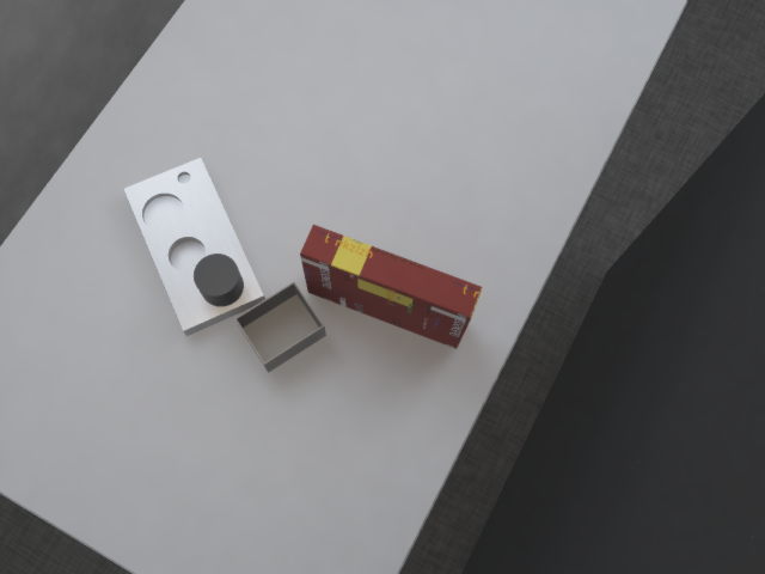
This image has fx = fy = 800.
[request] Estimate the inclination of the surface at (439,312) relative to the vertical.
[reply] 1 degree.
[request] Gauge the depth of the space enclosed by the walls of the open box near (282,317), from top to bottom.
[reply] 3.8 cm.
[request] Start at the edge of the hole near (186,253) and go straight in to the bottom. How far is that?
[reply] 1.4 cm.
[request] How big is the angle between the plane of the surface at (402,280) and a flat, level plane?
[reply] 0 degrees.
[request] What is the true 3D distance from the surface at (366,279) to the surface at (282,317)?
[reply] 14.8 cm.
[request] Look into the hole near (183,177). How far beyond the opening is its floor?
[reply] 0.7 cm.
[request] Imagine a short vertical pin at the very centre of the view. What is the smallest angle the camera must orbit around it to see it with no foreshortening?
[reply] 72 degrees.
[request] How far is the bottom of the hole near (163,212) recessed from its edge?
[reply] 0.8 cm.
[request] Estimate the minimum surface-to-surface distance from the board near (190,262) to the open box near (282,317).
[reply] 1.0 cm.
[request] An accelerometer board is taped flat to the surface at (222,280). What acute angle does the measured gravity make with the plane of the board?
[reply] 90 degrees.
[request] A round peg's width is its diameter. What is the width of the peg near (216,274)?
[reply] 4.6 cm.
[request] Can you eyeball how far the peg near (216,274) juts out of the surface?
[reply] 3.8 cm.
